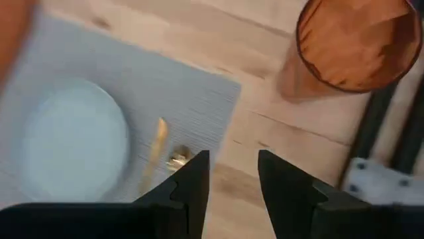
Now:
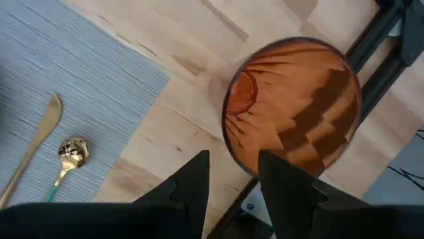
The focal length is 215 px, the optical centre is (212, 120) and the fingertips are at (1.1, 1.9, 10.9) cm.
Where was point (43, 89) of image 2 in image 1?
[152, 116]
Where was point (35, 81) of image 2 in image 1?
[146, 112]
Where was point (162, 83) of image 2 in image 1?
[238, 91]
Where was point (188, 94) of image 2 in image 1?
[261, 95]
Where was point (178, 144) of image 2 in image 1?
[261, 140]
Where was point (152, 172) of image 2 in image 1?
[246, 172]
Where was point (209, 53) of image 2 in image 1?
[267, 58]
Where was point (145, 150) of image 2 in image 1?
[235, 151]
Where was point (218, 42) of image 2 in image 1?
[273, 47]
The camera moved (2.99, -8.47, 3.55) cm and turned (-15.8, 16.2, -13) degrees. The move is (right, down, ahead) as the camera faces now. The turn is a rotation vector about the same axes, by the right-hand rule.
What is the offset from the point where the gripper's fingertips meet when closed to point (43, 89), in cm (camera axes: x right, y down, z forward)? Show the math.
Same point in image 1: (152, 116)
Lens distortion: small
Corrected for the turn = (152, 116) rotated by (15.8, -16.2, 13) degrees = (83, 26)
Disparity in y = 26 − 89 = -63 px
Pixels from centre = 26 − 120 = -94 px
Depth = (focal length × move down − pixels from centre × move ahead) / disparity = (215 × (-8.47) − (-94) × 3.55) / (-63) = (-1821.05 − (-333.7)) / (-63) = -1487.35 / (-63) = 23.6 cm
Right of the camera ≈ -18.8 cm
Down from the camera ≈ -3.5 cm
Offset = (right, down, depth) − fingertips = (-18.8, -3.5, 23.6) − (1.1, 1.9, 10.9) = (-19.9, -5.4, 12.7) cm
Between the fingers? no
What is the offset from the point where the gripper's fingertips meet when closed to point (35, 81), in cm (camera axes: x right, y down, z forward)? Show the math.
Same point in image 1: (146, 112)
Lens distortion: small
Corrected for the turn = (146, 112) rotated by (15.8, -16.2, 13) degrees = (76, 18)
Disparity in y = 18 − 81 = -63 px
Pixels from centre = 18 − 120 = -102 px
Depth = (focal length × move down − pixels from centre × move ahead) / disparity = (215 × (-8.47) − (-102) × 3.55) / (-63) = (-1821.05 − (-362.1)) / (-63) = -1458.95 / (-63) = 23.2 cm
Right of the camera ≈ -19.3 cm
Down from the camera ≈ -4.3 cm
Offset = (right, down, depth) − fingertips = (-19.3, -4.3, 23.2) − (1.1, 1.9, 10.9) = (-20.4, -6.2, 12.3) cm
Between the fingers? no
